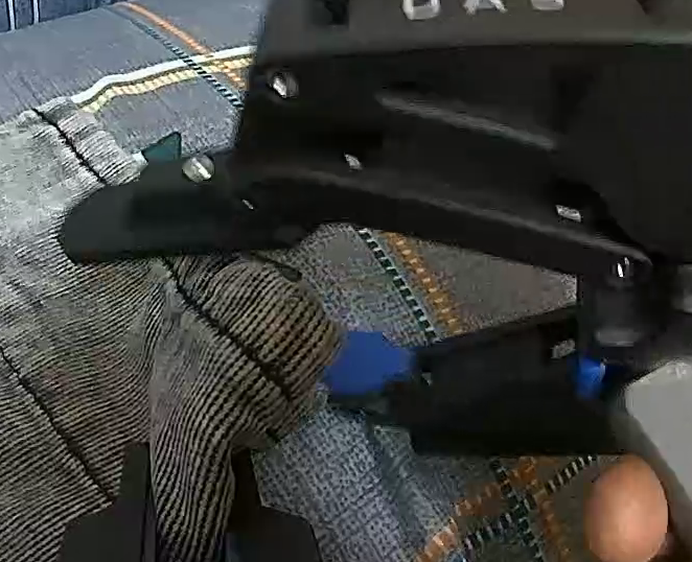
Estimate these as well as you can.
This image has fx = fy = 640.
[request] From the camera, how far is point (667,328)?
[reply] 104 mm
[request] Straight-line distance, point (163,238) to point (667,328)?
[reply] 92 mm
[request] How far away does point (255,116) sit from the point where this was shot?
[reply] 90 mm
